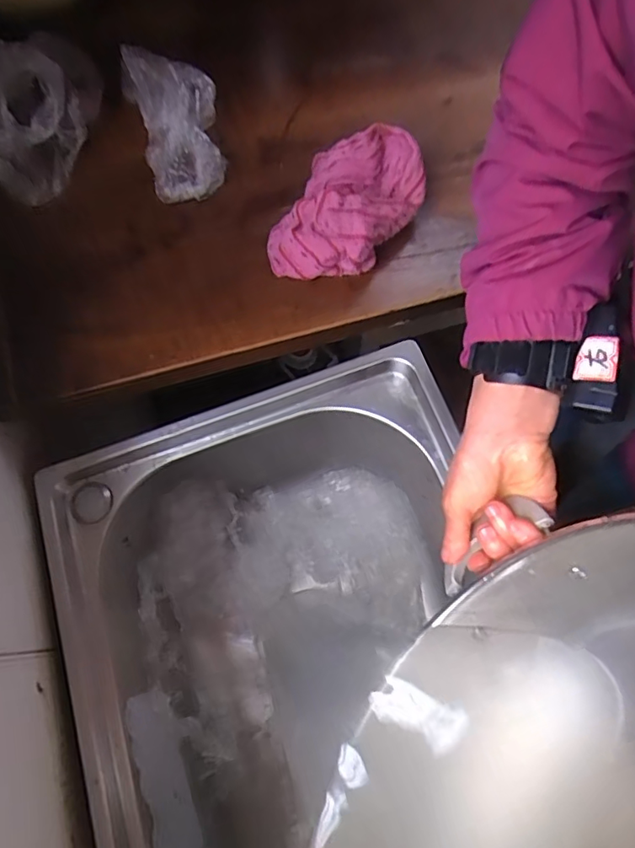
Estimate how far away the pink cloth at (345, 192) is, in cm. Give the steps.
Edges: (398, 127), (306, 280)
True size: about 16.1 cm
Size in the image = sqrt((398 - 306)^2 + (280 - 127)^2) = 179 px
Focal length: about 540 px
Distance = focal length * true size / size in the image = 540 * 16.1 / 179 = 48.6 cm
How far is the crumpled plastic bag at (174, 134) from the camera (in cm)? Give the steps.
Edges: (143, 48), (167, 204)
True size: about 14.9 cm
Size in the image = sqrt((167 - 143)^2 + (204 - 48)^2) = 158 px
Distance = focal length * true size / size in the image = 540 * 14.9 / 158 = 50.9 cm
